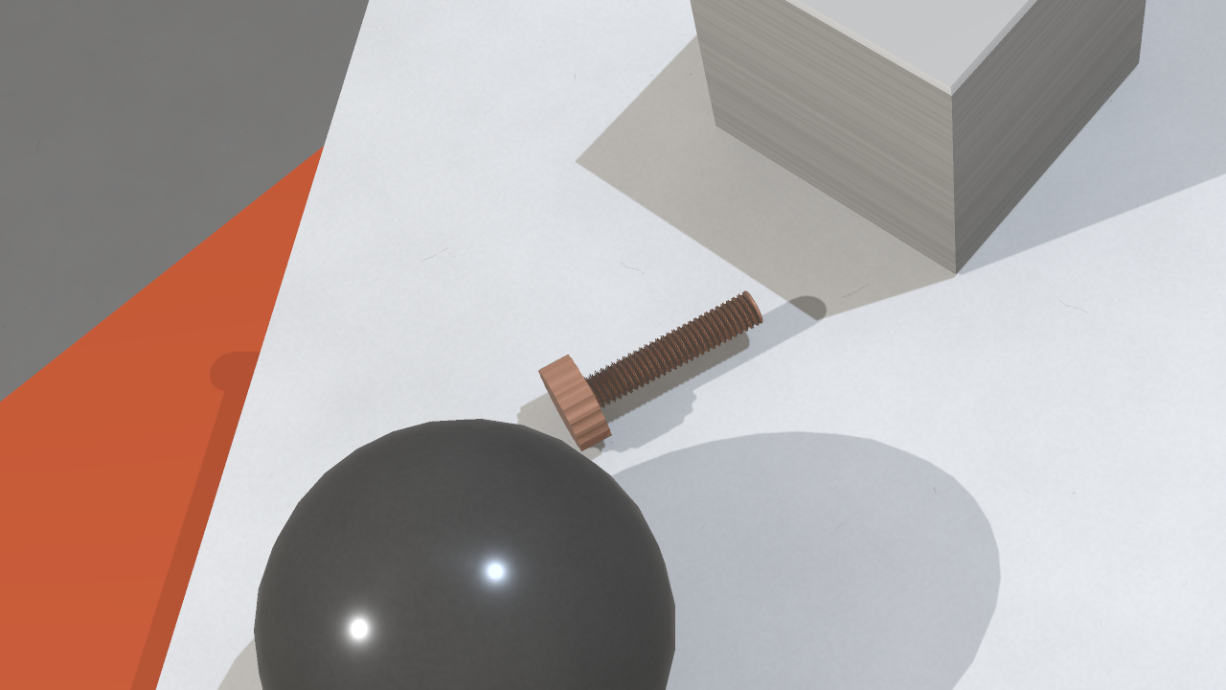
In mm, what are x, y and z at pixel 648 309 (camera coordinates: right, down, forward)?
(6, -6, 320)

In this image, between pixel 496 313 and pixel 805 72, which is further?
pixel 496 313

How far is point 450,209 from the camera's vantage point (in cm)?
33.6

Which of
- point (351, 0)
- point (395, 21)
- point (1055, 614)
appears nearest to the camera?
point (1055, 614)

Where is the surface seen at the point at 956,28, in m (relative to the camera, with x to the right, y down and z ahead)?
(0.048, -0.044, 0.276)

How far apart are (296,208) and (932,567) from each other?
453 millimetres

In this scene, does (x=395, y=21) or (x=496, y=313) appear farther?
(x=395, y=21)

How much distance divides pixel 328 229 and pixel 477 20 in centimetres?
4.9

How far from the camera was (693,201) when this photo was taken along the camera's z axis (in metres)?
0.329

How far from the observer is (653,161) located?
334 millimetres

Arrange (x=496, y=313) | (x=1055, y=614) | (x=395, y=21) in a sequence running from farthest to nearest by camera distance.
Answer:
(x=395, y=21), (x=496, y=313), (x=1055, y=614)

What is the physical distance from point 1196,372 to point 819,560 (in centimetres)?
6.4

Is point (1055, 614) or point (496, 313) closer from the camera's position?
point (1055, 614)

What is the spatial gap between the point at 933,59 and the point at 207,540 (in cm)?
13.6

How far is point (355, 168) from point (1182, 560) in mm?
153

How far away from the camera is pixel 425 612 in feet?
0.788

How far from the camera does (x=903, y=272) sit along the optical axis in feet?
1.036

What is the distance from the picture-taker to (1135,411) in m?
0.298

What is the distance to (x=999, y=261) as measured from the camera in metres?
0.314

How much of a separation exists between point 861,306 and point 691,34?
0.063m

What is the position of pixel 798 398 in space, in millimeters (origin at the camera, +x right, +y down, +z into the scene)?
(29, 8, 308)

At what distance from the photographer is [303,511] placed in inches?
10.16

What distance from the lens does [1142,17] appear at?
1.035 feet
